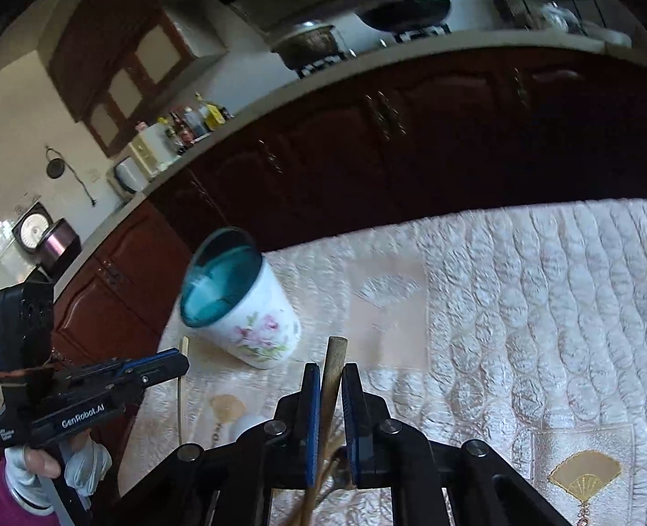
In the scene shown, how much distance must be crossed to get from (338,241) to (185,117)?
135.4cm

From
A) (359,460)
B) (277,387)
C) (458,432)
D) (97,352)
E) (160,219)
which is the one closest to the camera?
(359,460)

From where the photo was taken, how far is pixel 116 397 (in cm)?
12.2

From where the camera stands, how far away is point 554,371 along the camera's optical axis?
0.168 m

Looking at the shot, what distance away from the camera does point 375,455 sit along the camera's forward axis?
0.065 meters

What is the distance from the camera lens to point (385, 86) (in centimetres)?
67.3

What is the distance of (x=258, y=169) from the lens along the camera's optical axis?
0.992 meters

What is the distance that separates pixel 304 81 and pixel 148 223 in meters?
1.030

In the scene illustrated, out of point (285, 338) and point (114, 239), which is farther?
point (114, 239)

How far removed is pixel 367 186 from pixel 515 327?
2.567 ft

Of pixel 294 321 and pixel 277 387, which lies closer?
pixel 277 387

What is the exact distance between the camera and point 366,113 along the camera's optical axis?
75.0 centimetres

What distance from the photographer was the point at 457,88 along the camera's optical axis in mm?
604

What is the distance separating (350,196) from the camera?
977mm

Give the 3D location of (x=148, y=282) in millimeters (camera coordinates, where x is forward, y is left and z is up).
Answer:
(1192, 868, -66)

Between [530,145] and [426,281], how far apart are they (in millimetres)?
720

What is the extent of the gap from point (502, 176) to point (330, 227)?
0.664 m

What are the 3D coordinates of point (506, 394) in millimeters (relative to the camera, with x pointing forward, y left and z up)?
(179, -155, -105)

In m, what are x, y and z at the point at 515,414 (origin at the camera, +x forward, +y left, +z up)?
(0.162, -0.158, -0.116)

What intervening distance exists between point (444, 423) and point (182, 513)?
0.214 metres

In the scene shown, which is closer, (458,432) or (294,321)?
(458,432)

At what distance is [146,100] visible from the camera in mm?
1110

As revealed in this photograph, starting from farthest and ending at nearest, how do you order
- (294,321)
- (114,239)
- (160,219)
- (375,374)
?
1. (160,219)
2. (114,239)
3. (294,321)
4. (375,374)
